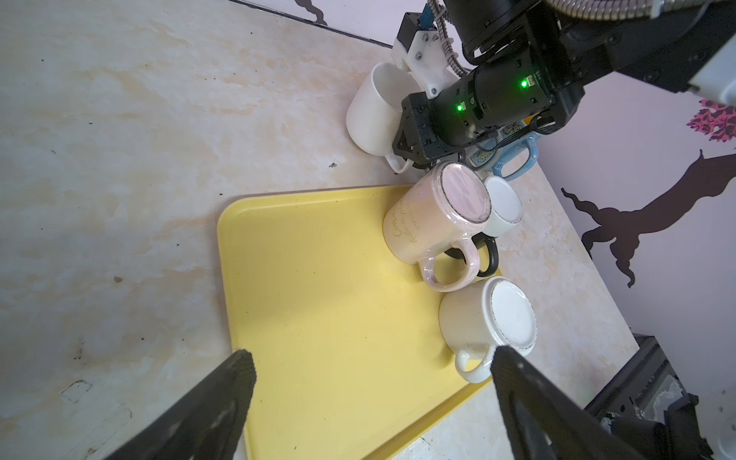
Would rotating the camera to the right push the white mug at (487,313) further from the centre of view?
a. no
b. yes
-> a. no
If the camera image were mistakenly flipped horizontally, would the pink handle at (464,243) appear to the left or right of the gripper?
a. right
b. left
-> b. left
In a NumPy image array indexed as img[row, col] with row 0 at the top, is the row index of the pink handle larger than that of the white mug?
a. yes
b. no
-> b. no
If the camera were rotated 180 degrees about its viewing axis, would the white mug appear to the right of the gripper?
a. no
b. yes
-> a. no
